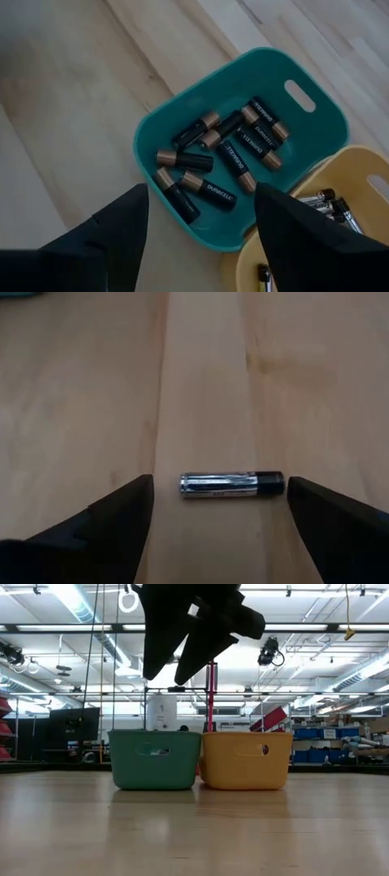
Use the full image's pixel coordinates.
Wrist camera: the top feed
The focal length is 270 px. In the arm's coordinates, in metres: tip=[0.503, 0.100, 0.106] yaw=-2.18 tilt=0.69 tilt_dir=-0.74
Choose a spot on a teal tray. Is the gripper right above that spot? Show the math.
Teal tray: at (178, 122)
Where the gripper would land: (171, 213)
Error right in the picture: about 0.003 m
Error up in the picture: about 0.072 m
Picture right, in the arm's axes = (cos(yaw), sin(yaw)) = (cos(-2.18), sin(-2.18)) = (-0.572, -0.820)
Picture up, in the arm's axes = (-sin(yaw), cos(yaw)) = (0.820, -0.572)
Move = error right * picture right + error up * picture up = 0.003 * (-0.572, -0.820) + 0.072 * (0.820, -0.572) = (0.057, -0.044) m
New position = tip + move = (0.503, 0.100) + (0.057, -0.044) = (0.560, 0.056) m
Distance to move = sqrt(0.057^2 + (-0.044)^2) = 0.072 m
Lined up (within 0.02 m)? 0.072 >= 0.02, so no
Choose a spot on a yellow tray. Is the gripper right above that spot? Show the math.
Yellow tray: at (381, 221)
Where the gripper would land: (171, 213)
Error right in the picture: about 0.173 m
Error up in the picture: about -0.005 m
Picture right, in the arm's axes = (cos(yaw), sin(yaw)) = (cos(-2.18), sin(-2.18)) = (-0.572, -0.820)
Picture up, in the arm's axes = (-sin(yaw), cos(yaw)) = (0.820, -0.572)
Move = error right * picture right + error up * picture up = 0.173 * (-0.572, -0.820) + (-0.005) * (0.820, -0.572) = (-0.103, -0.139) m
New position = tip + move = (0.503, 0.100) + (-0.103, -0.139) = (0.400, -0.039) m
Distance to move = sqrt((-0.103)^2 + (-0.139)^2) = 0.173 m
Lined up (within 0.02 m)? 0.173 >= 0.02, so no
